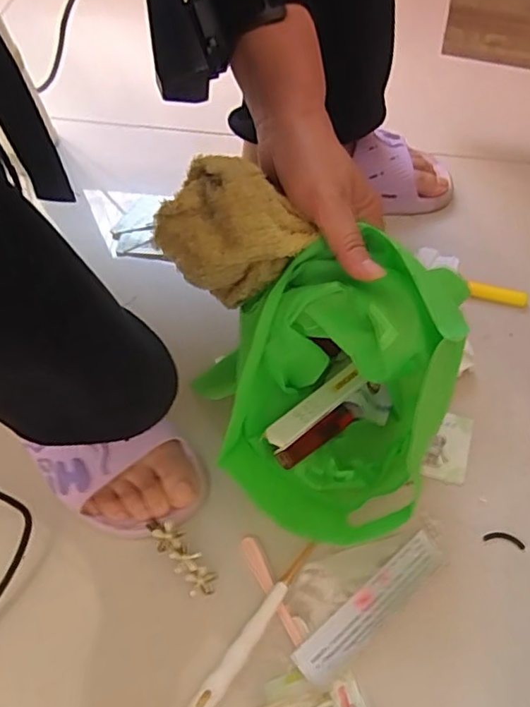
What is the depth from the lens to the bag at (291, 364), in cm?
37.8
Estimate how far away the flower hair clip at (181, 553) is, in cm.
40.5
